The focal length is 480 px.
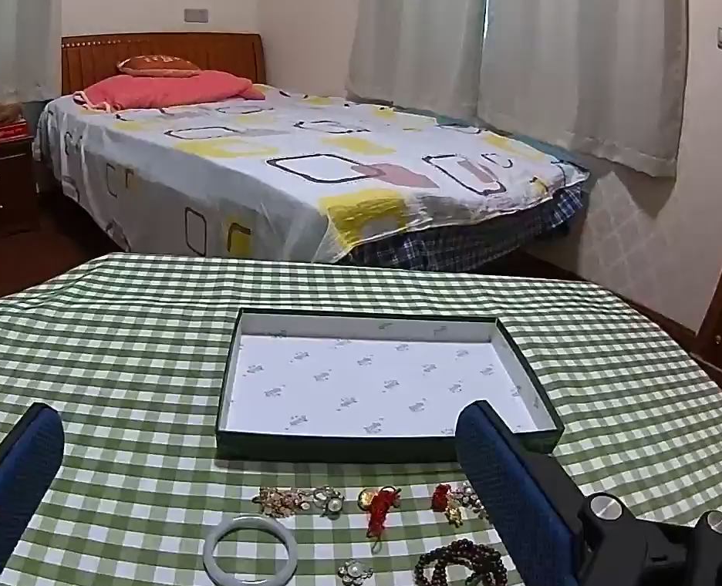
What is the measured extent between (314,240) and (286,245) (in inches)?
3.05

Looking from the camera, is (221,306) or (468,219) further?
(468,219)

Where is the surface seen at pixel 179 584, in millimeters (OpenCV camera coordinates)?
(-117, 211, 275)

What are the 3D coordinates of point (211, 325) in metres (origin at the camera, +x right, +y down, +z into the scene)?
(-0.186, 0.042, 0.577)

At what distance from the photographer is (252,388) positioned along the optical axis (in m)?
0.482

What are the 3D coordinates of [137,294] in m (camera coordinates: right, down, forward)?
(-0.328, 0.003, 0.648)

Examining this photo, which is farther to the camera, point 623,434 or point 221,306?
point 221,306

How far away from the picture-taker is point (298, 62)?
2.745 meters

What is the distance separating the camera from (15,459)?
73mm

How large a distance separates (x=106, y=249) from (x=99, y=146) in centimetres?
55.8

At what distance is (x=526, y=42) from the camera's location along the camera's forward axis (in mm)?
1734

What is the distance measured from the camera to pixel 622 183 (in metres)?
1.723

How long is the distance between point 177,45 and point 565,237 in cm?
238.9

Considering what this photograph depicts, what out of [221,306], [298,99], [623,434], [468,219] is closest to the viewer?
[623,434]

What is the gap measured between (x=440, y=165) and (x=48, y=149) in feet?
6.200

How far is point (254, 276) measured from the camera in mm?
749

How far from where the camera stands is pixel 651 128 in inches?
59.55

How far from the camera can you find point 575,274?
6.493 ft

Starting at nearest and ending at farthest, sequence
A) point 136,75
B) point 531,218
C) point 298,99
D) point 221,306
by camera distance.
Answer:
1. point 221,306
2. point 531,218
3. point 136,75
4. point 298,99

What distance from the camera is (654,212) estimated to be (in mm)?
1668

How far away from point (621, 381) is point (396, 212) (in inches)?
21.73

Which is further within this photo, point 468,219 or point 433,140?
point 433,140

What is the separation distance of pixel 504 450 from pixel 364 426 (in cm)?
37.5
